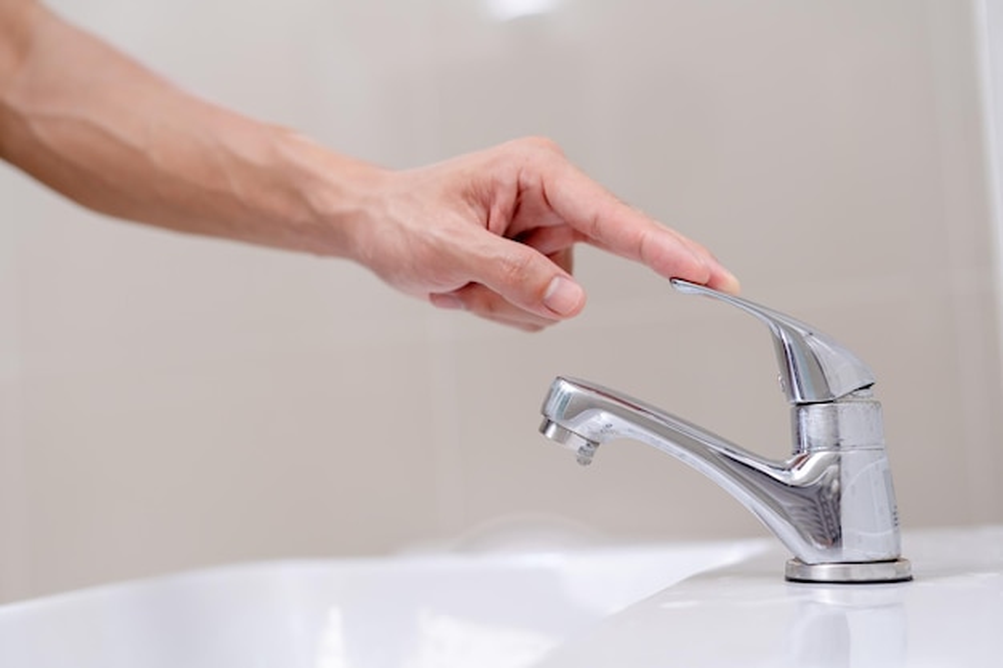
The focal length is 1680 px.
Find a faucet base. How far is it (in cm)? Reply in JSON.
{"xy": [849, 572], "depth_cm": 66.3}
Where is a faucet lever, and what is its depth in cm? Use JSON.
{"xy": [800, 353], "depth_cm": 67.2}
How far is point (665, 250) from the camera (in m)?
0.689
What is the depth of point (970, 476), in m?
0.910
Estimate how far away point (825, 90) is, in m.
0.947
